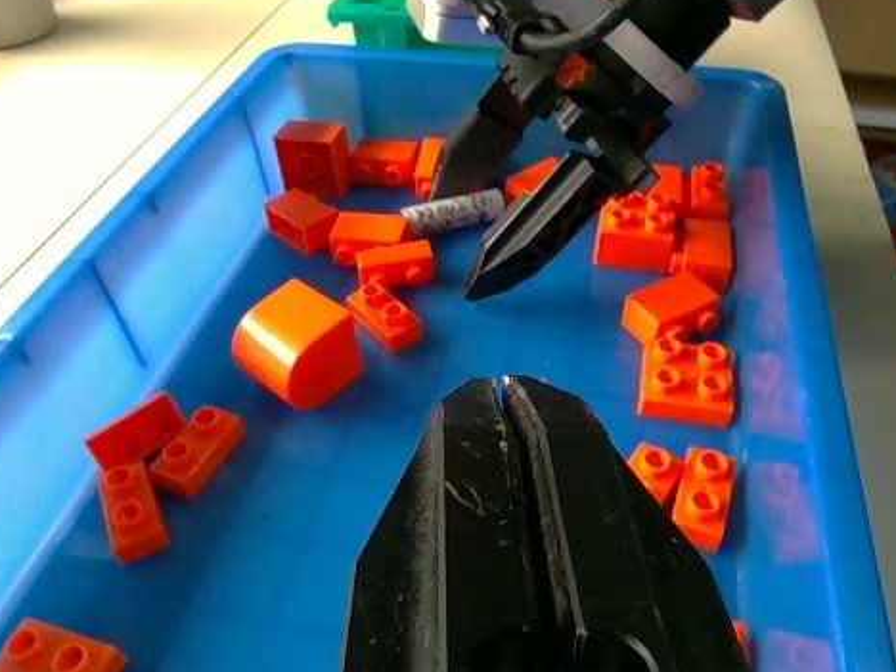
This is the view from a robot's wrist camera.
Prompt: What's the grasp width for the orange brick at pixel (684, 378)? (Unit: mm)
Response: 29 millimeters

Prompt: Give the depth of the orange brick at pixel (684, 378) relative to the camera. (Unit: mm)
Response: 255 millimeters

